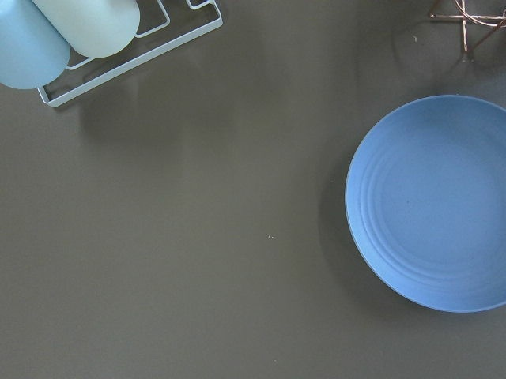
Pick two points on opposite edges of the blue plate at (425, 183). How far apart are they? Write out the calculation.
Physical span ≈ 21.9 cm
Edge pixels: (425, 98), (425, 305)
Span in the image = 305 - 98 = 207 px
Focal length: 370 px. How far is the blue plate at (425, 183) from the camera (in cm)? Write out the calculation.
Depth = focal length · physical span / span in the image = 370 · 21.9 / 207 = 39.1 cm
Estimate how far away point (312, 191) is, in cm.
41.4
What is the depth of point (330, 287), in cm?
40.2
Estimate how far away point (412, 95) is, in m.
0.421
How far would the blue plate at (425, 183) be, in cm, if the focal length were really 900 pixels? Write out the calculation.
Depth = focal length · physical span / span in the image = 900 · 21.9 / 207 = 95.2 cm
